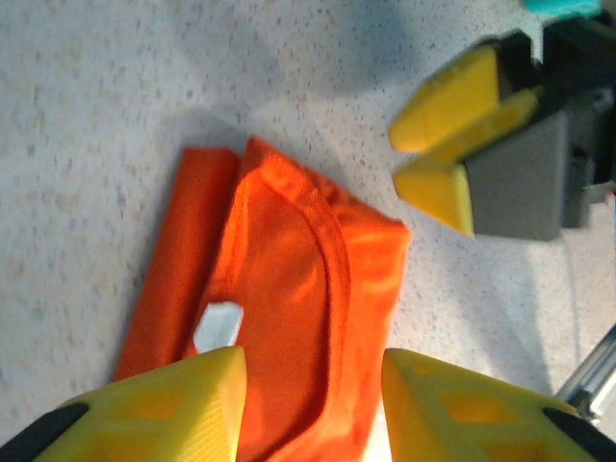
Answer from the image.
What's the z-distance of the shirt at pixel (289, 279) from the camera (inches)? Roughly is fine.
8
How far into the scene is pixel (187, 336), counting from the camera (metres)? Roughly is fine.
0.17
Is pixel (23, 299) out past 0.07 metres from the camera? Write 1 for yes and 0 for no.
1
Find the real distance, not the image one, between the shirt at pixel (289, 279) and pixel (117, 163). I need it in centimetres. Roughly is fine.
10
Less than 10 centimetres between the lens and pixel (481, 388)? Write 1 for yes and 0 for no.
1
